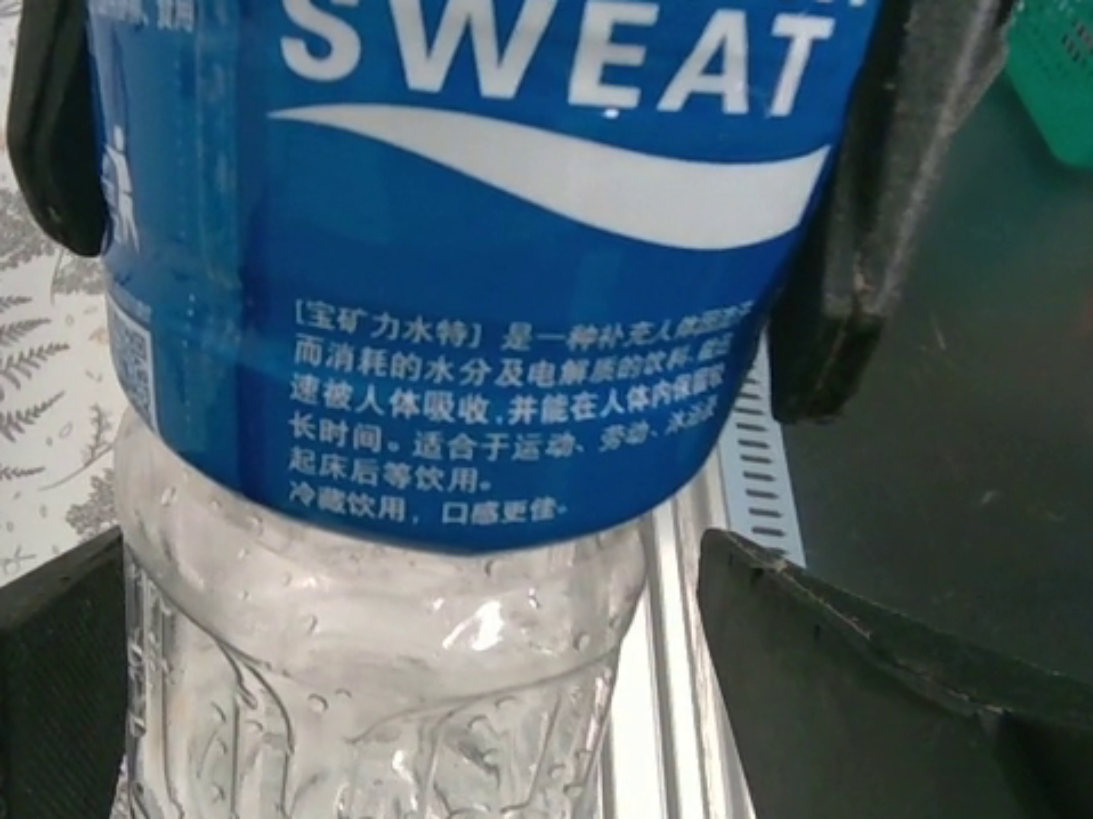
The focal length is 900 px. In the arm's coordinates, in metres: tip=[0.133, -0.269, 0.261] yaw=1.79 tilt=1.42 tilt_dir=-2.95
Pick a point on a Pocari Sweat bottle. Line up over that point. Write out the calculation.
Pocari Sweat bottle: pixel (468, 156)
Going straight down, the gripper lands at: (344, 801)
Offset right in the image ≈ -0.011 m, ignoring height (the point only appears right of the landing spot because of the viewpoint)
Offset up in the image ≈ -0.022 m, ignoring height (the point only appears above the landing spot because of the viewpoint)
Image right, in the arm's axes = (cos(yaw), sin(yaw)) = (cos(1.79), sin(1.79)) = (-0.217, 0.976)
Image up, in the arm's axes = (-sin(yaw), cos(yaw)) = (-0.976, -0.217)
Move = offset right × image right + offset up × image up = -0.011 × (-0.217, 0.976) + (-0.022) × (-0.976, -0.217) = (0.024, -0.006) m
Goal = tip + move = (0.133, -0.269) + (0.024, -0.006) = (0.157, -0.275) m
Distance to move = √(0.024² + (-0.006)²) = 0.025 m
Lined up already (within 0.02 m)? 0.025 ≥ 0.02, so no
